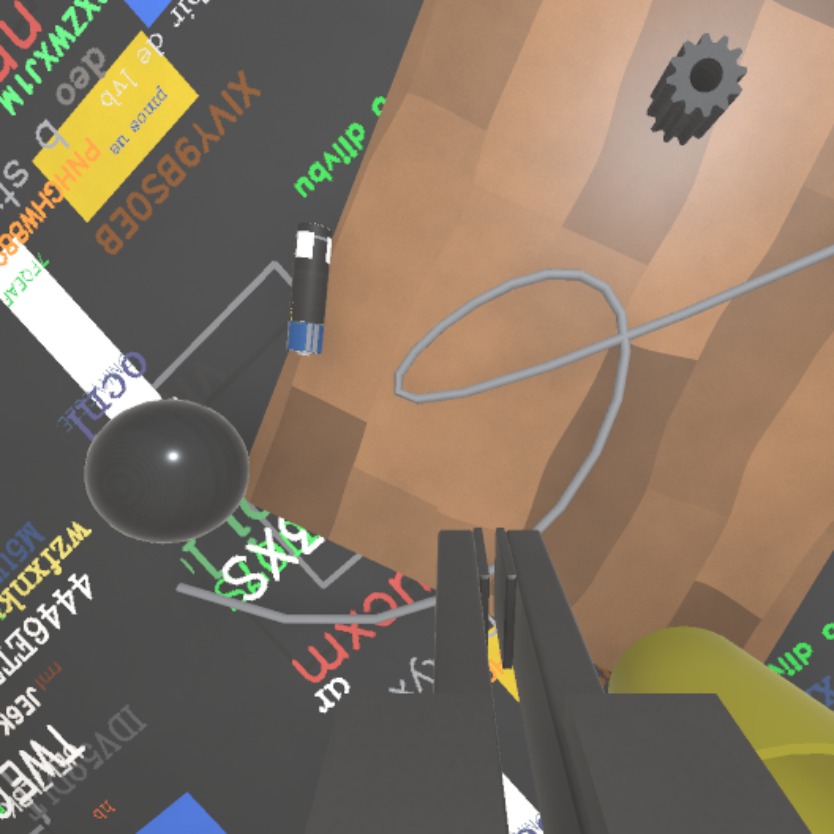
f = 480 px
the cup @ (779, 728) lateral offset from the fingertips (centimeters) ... right by 8
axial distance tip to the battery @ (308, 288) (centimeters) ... 10
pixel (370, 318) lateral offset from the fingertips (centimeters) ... left by 4
